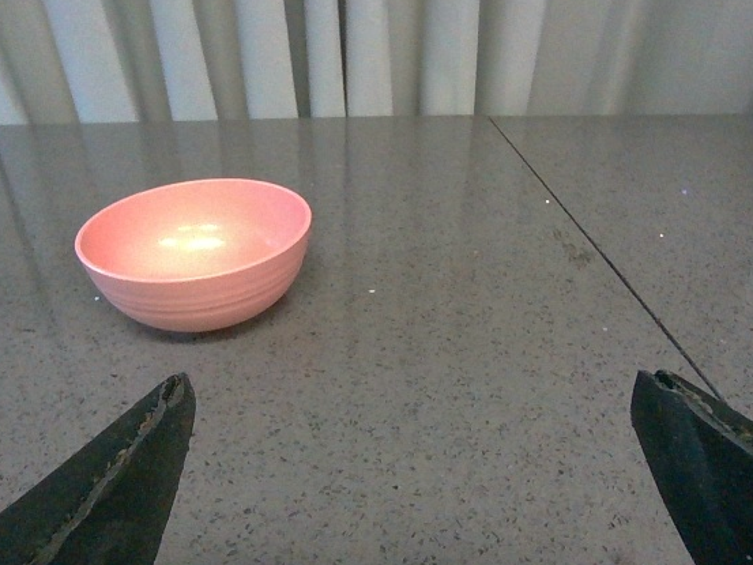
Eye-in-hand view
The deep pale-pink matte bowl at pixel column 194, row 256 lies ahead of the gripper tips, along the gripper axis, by 26.7 cm.
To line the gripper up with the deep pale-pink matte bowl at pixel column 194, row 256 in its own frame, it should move 12.4 cm left and 12.2 cm down.
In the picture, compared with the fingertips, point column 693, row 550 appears lower.
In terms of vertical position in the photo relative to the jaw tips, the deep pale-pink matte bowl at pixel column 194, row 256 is further up.
